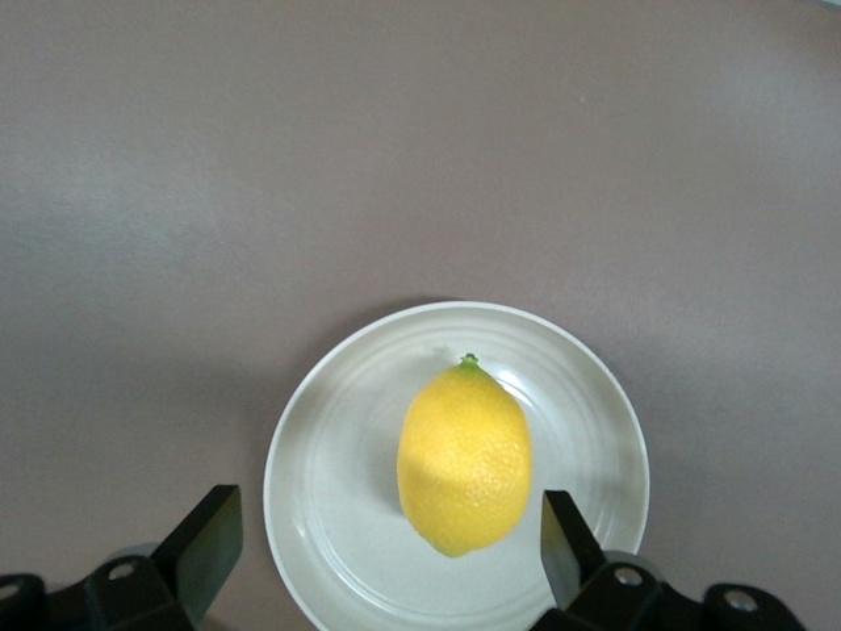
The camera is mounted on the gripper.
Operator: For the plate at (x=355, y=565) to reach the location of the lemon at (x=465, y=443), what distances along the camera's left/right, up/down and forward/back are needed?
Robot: right by 5.4 cm, up by 7.7 cm, back by 5.0 cm
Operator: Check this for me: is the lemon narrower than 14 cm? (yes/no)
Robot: yes
